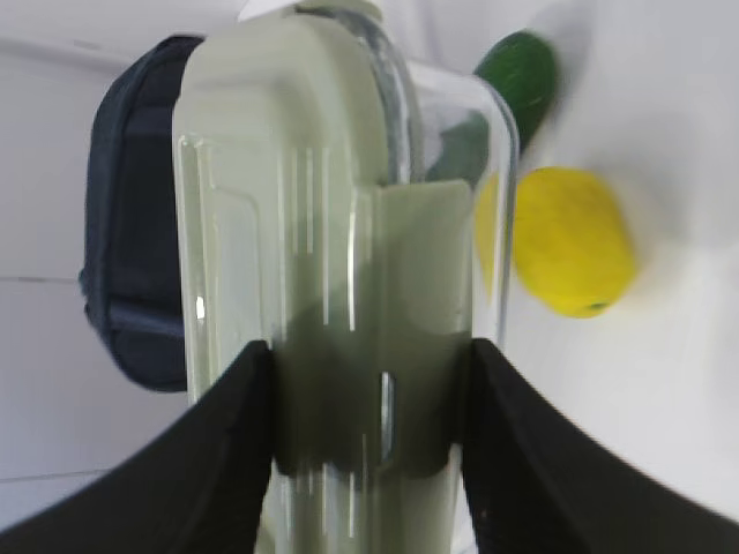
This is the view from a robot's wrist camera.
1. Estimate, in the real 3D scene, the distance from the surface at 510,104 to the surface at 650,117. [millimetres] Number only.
61
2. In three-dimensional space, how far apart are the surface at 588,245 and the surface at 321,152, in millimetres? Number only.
156
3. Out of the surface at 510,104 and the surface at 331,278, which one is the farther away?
surface at 510,104
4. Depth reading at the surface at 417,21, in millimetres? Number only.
415
